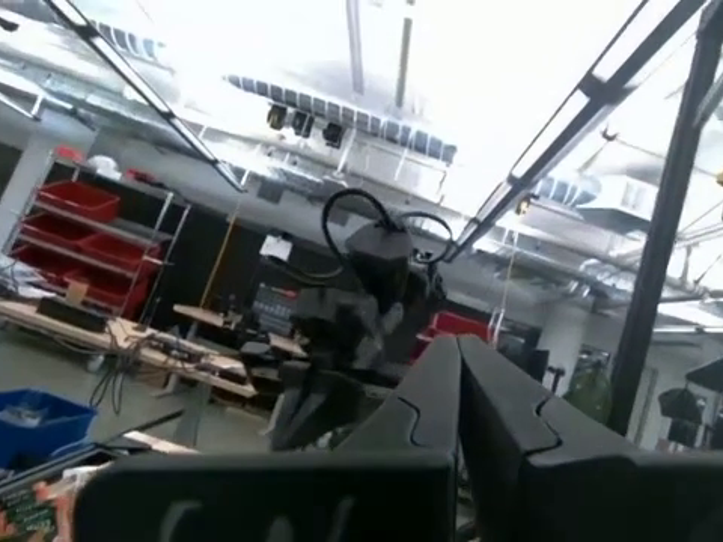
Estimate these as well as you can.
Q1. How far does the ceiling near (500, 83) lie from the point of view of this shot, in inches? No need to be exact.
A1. Approx. 128 inches.

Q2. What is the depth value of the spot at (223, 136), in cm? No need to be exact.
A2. Approx. 509 centimetres.

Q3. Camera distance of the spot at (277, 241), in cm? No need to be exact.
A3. Approx. 521 centimetres.

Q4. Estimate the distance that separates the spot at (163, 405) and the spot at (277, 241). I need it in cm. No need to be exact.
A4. Approx. 199 centimetres.

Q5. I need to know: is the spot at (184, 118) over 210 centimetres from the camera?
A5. Yes.

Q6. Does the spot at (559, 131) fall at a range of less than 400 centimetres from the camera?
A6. Yes.

